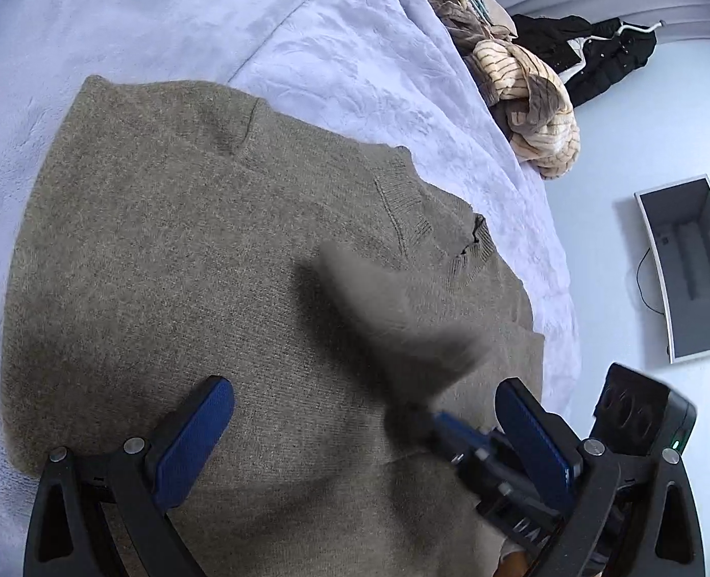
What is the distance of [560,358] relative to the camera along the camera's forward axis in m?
0.427

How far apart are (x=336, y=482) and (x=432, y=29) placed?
0.586 metres

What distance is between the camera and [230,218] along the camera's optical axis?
13.6 cm

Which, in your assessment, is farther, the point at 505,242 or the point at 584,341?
the point at 584,341

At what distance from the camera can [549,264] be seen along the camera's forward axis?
440mm

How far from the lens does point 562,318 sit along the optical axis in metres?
0.458

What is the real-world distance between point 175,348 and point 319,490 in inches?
4.03

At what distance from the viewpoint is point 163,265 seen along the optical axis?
0.359 ft

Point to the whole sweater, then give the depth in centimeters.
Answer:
(182, 246), 11.7 centimeters

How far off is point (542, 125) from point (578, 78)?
4.232 ft

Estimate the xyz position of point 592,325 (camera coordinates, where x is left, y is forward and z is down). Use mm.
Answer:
(-1002, 1048, 161)

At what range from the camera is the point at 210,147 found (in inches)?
5.33

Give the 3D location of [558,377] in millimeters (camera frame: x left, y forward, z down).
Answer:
(-322, 410, 142)

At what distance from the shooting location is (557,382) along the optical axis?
1.334 ft

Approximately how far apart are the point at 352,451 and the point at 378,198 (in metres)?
0.155

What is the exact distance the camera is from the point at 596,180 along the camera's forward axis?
3.670 ft

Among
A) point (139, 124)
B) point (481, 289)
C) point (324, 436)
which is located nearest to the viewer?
point (139, 124)

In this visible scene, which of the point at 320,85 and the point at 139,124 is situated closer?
the point at 139,124
